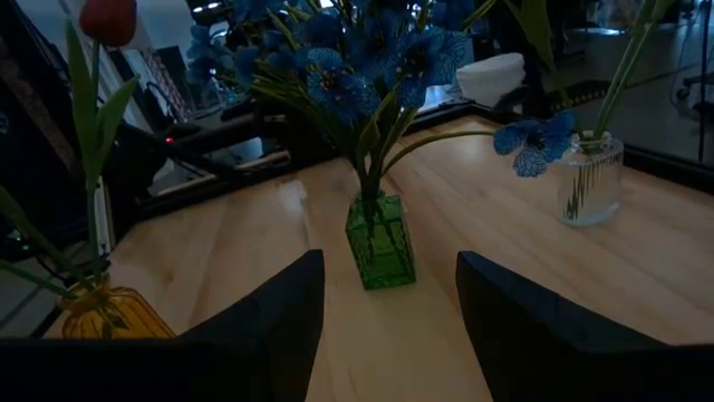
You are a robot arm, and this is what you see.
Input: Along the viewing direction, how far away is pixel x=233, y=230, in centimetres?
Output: 55.5 centimetres.
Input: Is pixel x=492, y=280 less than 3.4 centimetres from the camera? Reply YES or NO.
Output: NO.
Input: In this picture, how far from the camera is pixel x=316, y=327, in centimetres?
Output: 9.2 centimetres.
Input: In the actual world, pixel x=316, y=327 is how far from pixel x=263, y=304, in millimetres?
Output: 26 millimetres.
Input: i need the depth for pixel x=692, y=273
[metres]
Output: 0.272 metres.
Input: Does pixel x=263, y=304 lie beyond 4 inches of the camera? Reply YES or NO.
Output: NO.
